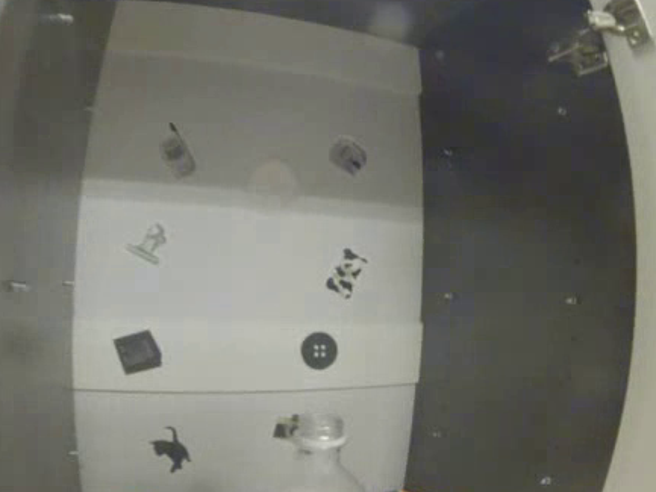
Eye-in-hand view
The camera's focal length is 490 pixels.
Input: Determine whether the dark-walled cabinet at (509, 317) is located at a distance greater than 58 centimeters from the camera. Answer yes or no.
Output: no
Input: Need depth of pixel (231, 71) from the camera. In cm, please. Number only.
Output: 47.1
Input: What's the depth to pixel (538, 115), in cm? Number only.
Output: 37.2
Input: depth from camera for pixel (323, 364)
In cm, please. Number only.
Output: 47.6
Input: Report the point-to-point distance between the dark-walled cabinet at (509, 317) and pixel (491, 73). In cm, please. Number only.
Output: 26.2
